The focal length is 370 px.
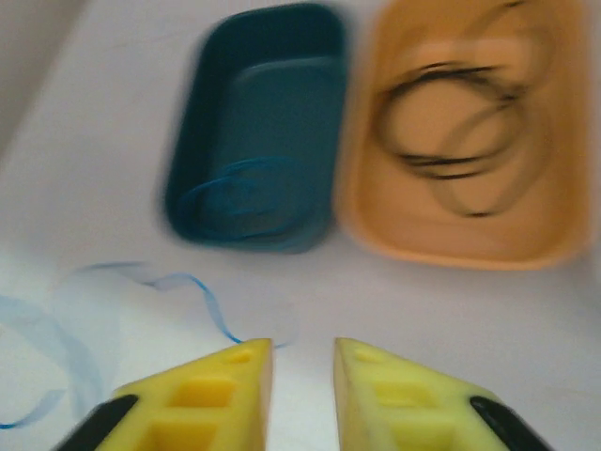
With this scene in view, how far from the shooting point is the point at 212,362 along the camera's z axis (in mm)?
77

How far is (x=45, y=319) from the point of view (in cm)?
41.1

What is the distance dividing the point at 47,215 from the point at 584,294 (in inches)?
22.21

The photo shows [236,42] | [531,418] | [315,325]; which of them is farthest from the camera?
[236,42]

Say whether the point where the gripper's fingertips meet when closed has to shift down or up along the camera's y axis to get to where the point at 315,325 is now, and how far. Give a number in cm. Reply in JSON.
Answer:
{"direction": "down", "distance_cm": 5.3}

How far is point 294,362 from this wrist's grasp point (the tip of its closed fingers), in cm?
23.8

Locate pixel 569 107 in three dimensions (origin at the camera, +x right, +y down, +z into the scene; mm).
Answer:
(209, -91, 281)

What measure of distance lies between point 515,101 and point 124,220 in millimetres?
416

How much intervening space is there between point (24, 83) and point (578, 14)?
0.72m

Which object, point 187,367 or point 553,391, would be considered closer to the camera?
point 187,367

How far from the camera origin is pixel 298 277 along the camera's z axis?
338 millimetres

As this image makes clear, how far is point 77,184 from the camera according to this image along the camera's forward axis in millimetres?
461

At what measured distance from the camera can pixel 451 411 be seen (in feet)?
0.20

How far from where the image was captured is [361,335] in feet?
1.01

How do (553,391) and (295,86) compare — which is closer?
(553,391)

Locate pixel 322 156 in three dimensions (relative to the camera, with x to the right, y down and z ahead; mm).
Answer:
(24, -68, 365)

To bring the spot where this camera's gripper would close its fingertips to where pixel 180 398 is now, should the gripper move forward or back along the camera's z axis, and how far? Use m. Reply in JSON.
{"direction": "back", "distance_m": 0.028}

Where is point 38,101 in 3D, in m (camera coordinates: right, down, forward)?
(-0.385, -0.184, 0.539)

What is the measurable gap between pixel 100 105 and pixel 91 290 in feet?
0.83

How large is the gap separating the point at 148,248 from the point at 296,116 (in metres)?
0.21

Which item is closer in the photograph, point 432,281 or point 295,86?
point 432,281

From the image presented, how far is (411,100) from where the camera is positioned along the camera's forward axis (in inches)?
13.90

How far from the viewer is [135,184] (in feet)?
1.42

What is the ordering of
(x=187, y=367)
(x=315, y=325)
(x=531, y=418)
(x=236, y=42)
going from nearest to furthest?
(x=187, y=367), (x=531, y=418), (x=315, y=325), (x=236, y=42)

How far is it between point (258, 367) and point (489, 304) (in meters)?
0.26

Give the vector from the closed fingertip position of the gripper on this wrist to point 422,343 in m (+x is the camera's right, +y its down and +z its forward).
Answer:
(0.096, 0.060, 0.197)

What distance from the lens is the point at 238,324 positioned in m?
0.34
